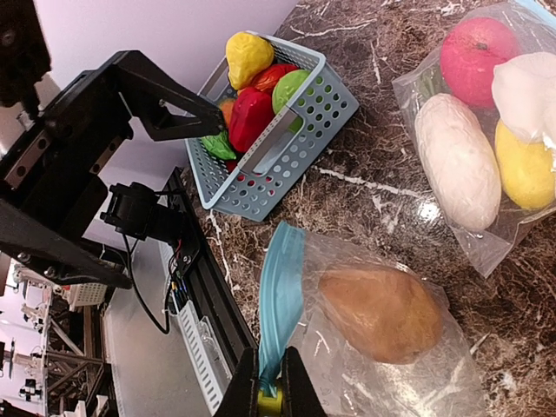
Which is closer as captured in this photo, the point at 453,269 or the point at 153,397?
the point at 453,269

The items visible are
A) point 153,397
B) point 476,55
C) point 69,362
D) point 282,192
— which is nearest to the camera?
point 476,55

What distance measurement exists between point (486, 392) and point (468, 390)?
13 mm

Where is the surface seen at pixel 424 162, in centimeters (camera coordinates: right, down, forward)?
(11.1, -3.4, 19.2)

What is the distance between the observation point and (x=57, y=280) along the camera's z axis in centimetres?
13.4

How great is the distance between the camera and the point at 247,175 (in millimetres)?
308

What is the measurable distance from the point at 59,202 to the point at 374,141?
28.4cm

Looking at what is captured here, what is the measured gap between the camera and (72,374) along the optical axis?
2469mm

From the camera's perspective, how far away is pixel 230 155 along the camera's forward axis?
43.1 centimetres

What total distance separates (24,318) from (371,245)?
427.2 cm

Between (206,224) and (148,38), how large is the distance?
0.402 metres

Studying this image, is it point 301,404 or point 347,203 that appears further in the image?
point 347,203

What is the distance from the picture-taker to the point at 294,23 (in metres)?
0.523

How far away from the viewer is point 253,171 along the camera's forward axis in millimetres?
322

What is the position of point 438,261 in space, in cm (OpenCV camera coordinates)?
(13.2, 4.1, 20.6)

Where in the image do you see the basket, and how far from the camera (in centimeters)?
(287, 156), 32.5 centimeters

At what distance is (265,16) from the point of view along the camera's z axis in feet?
1.845

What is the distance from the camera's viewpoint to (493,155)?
6.12 inches
